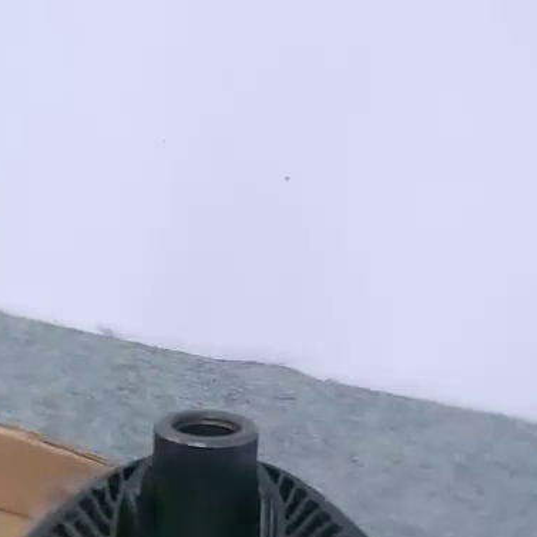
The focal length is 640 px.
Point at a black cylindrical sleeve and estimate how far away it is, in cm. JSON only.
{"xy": [202, 472], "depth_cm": 10.6}
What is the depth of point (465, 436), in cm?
42.8
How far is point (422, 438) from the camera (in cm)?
41.2
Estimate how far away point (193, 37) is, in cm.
35.9
